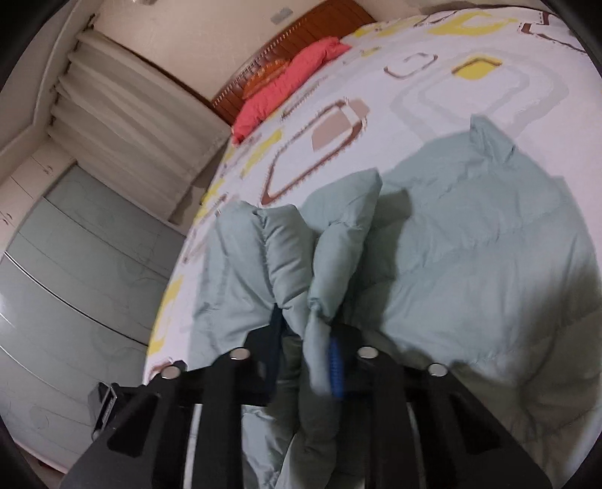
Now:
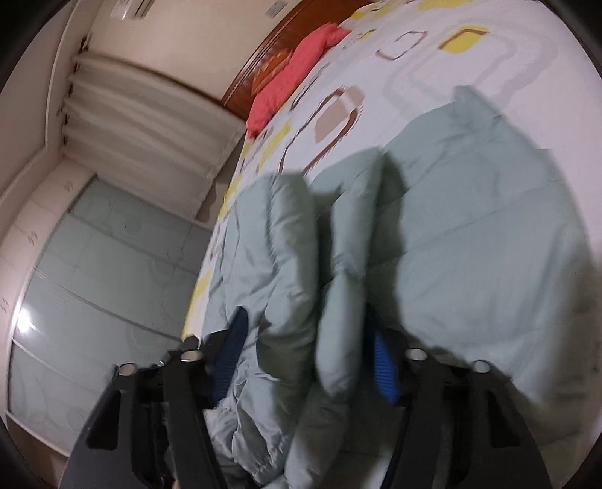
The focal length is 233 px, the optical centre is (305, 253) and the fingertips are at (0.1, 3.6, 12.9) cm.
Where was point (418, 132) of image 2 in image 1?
[434, 152]
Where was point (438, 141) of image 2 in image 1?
[456, 163]
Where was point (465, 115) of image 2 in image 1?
[481, 141]
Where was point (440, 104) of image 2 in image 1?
[456, 127]
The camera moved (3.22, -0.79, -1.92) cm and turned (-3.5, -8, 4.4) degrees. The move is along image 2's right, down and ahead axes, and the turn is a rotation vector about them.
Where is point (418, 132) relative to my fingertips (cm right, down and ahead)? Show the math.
Match in image 1: (434, 152)
Lens distortion: too large to triangulate
Depth by eye ≈ 15.4 cm
Right of the camera ≈ 9.2 cm
Down from the camera ≈ -9.9 cm
Offset = (right, down, depth) - fingertips = (9.2, -9.9, 15.4) - (0.1, 3.6, 12.9) = (9.1, -13.5, 2.5) cm
If I closed now, would that point be between the fingertips? no
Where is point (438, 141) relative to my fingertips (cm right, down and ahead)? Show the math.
Match in image 1: (456, 163)
Lens distortion: too large to triangulate
Depth by eye ≈ 13.6 cm
Right of the camera ≈ 9.8 cm
Down from the camera ≈ -8.2 cm
Offset = (right, down, depth) - fingertips = (9.8, -8.2, 13.6) - (0.1, 3.6, 12.9) = (9.7, -11.8, 0.7) cm
If I closed now, would that point be between the fingertips? no
